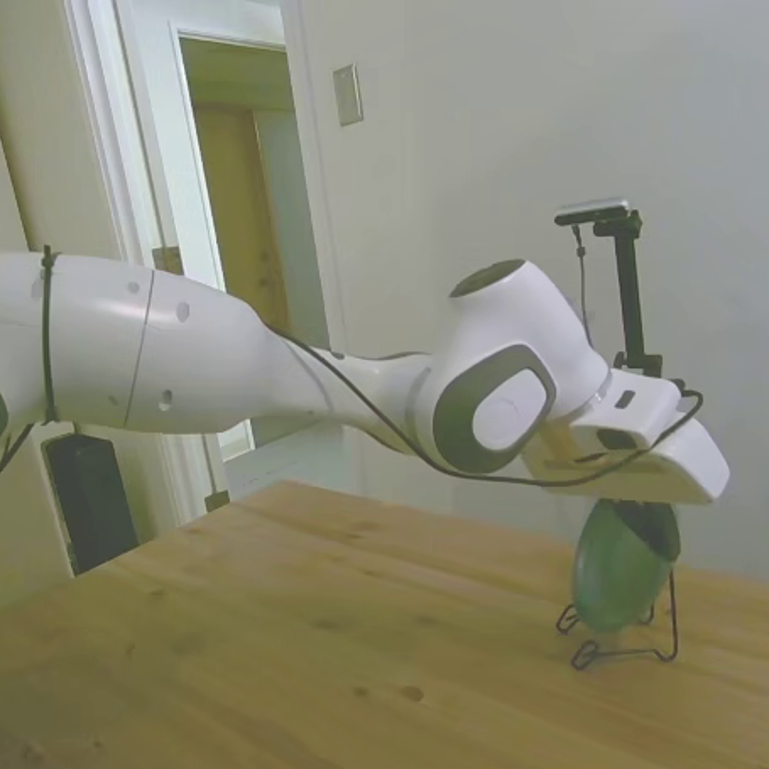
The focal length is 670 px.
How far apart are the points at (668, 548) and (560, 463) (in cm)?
13.0
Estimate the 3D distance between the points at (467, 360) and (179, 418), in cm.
21.8
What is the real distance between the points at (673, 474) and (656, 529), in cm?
10.9
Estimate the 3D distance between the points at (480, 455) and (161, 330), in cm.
24.7
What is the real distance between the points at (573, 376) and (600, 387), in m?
0.03
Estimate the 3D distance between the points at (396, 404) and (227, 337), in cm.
18.5
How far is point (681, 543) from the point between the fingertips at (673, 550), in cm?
1.1
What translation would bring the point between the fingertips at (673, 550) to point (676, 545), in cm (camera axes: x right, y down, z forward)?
-0.2, -0.7, -1.2
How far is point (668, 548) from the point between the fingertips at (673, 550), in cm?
2.1
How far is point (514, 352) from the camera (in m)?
0.51
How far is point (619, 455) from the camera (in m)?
0.56
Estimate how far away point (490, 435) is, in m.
0.50
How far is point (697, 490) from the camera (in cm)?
53.9
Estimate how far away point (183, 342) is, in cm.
40.7
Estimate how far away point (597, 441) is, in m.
0.55
